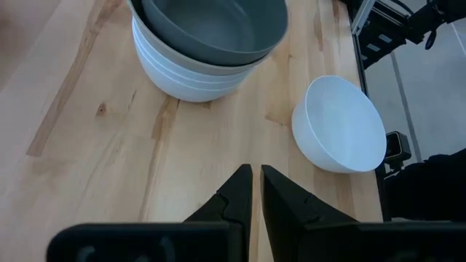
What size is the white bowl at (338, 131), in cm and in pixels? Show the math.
Actual size ~ 15.5 cm
Edges: (300, 102), (384, 157)
Apparent size = sqrt((384 - 300)**2 + (157 - 102)**2) = 100 px
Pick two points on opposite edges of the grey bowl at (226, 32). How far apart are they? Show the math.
Actual size ~ 13.1 cm
Edges: (154, 33), (285, 33)
Apparent size = 285 - 154 = 131 px
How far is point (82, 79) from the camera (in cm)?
27.7
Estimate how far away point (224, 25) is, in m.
0.297
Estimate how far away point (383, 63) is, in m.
2.224
